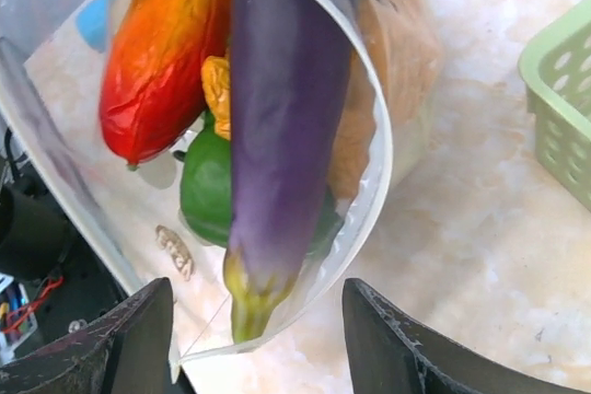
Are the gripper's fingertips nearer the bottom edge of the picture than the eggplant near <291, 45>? yes
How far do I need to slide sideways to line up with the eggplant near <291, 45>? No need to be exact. right: 11 mm
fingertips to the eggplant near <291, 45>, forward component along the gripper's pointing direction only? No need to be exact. ~67 mm
